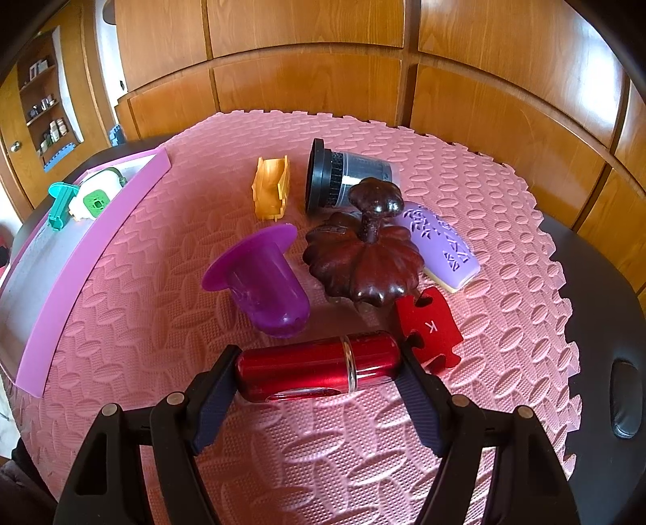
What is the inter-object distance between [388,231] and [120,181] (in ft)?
0.85

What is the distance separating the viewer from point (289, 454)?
3.73 inches

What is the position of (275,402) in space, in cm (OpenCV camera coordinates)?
(-2.0, 5.8, 11.0)

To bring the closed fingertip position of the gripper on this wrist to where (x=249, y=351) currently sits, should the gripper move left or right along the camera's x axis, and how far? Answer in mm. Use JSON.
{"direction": "left", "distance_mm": 31}

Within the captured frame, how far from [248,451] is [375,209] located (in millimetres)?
124

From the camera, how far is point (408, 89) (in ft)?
0.91

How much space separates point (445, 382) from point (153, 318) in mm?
179

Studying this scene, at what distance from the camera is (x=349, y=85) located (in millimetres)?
307

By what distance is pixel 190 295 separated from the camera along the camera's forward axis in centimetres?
14.6

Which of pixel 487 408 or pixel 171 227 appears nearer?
pixel 487 408

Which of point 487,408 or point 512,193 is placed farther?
point 512,193

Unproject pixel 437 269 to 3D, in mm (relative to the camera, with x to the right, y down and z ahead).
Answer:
(70, -8, 134)

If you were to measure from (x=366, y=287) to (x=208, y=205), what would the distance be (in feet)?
0.55

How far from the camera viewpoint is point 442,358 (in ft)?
0.35

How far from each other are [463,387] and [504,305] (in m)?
0.07

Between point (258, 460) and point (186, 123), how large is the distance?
68.0 centimetres

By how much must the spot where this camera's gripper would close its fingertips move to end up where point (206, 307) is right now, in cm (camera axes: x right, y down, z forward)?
(-6.9, -2.1, 1.2)

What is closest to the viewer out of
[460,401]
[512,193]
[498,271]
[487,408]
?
[460,401]

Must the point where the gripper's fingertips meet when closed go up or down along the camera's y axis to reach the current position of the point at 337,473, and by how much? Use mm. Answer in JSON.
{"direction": "down", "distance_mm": 51}

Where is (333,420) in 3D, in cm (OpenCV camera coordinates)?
(0.7, 6.5, 10.5)

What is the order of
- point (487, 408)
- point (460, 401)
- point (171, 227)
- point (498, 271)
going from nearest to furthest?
point (460, 401) < point (487, 408) < point (498, 271) < point (171, 227)

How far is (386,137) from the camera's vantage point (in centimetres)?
29.4

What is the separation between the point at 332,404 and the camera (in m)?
0.11

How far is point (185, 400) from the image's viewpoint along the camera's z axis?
7.0 cm

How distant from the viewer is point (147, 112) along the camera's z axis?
45.9 centimetres

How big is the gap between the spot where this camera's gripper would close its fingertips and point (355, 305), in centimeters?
3.3

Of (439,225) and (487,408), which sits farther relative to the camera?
(439,225)
